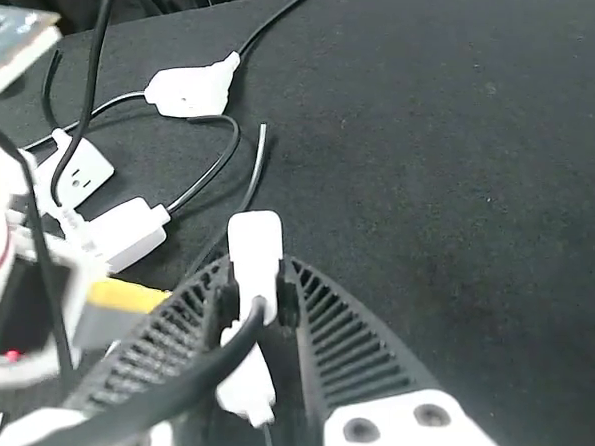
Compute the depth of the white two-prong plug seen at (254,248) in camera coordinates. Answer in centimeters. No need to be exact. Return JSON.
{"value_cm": 13}
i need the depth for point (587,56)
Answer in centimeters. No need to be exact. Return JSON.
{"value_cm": 29}
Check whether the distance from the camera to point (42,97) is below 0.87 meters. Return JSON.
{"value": true}
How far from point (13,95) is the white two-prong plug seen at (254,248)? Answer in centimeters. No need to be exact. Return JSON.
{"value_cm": 35}
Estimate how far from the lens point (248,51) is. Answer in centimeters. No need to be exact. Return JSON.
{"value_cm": 35}
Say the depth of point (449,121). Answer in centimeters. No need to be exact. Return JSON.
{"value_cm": 28}
